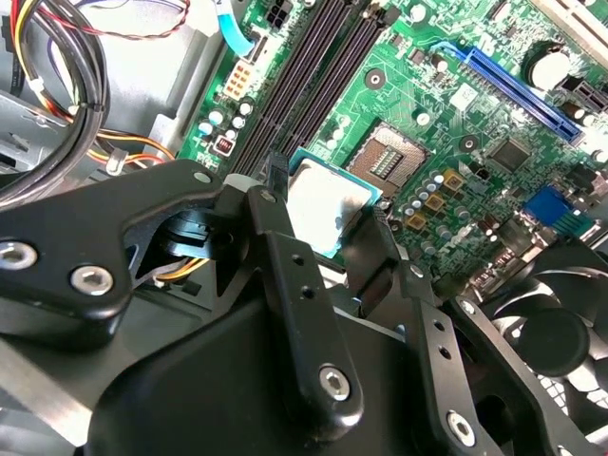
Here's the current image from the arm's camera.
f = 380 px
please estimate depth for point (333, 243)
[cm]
15.8 cm
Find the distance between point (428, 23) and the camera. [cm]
20.0 cm
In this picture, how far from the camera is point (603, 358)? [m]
0.178 m
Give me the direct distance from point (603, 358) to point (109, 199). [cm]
22.1 cm
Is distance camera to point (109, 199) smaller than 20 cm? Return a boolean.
true
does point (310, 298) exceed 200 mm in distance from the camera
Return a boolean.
false
